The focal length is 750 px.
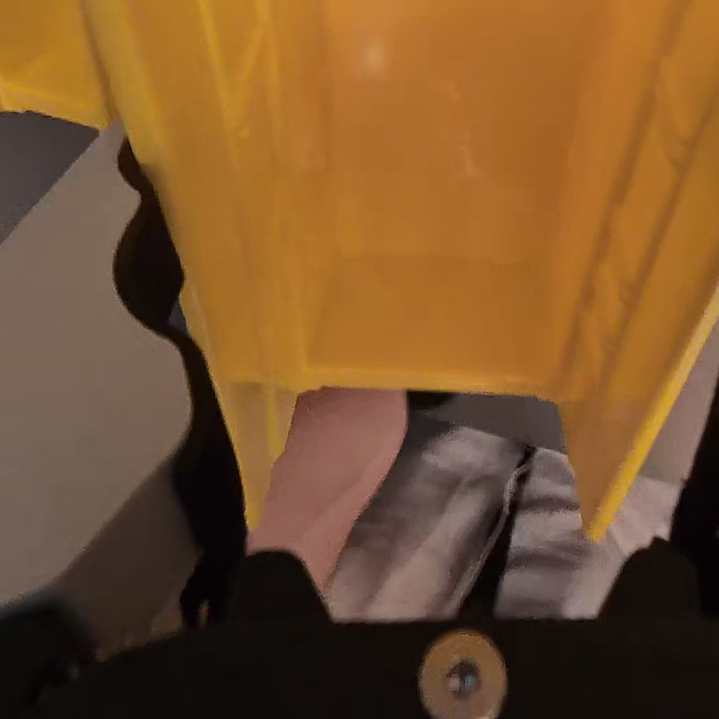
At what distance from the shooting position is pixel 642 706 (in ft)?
0.178

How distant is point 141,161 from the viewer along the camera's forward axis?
0.393ft

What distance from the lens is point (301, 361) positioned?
0.240m

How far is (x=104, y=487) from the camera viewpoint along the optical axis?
76 mm

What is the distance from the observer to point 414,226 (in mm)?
264

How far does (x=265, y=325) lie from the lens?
0.628 ft

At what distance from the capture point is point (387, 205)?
25.9cm

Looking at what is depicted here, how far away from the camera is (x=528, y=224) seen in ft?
0.837

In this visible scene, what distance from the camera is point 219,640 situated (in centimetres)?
6.1
